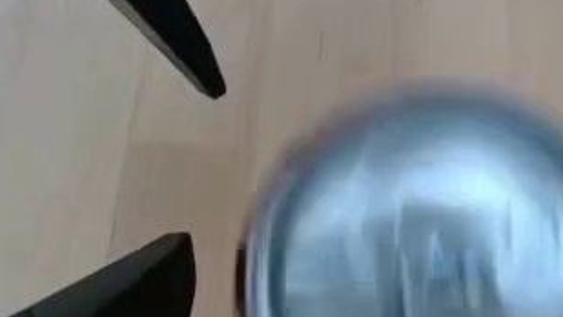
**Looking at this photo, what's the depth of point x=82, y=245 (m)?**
0.207 metres, roughly.

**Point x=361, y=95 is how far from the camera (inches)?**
Point x=361, y=95 sits about 8.7 inches away.

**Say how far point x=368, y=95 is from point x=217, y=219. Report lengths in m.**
roughly 0.071 metres

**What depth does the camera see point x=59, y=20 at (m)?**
The camera is 0.240 metres from point x=59, y=20.

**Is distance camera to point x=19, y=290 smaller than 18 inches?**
yes

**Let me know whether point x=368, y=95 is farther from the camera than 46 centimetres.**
no

